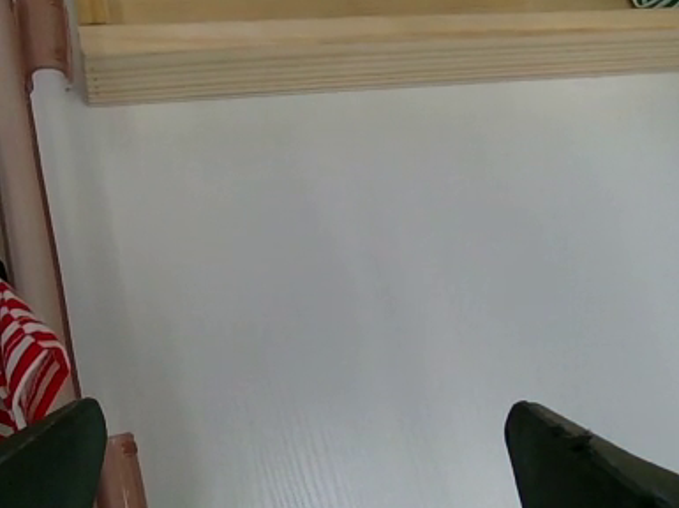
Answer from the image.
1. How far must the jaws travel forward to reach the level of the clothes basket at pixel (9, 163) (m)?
approximately 0.142 m
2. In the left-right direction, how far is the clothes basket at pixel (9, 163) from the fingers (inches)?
left 4.8 in
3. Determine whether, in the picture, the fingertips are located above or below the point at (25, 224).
below
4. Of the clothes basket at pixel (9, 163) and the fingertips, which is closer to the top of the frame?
the clothes basket at pixel (9, 163)
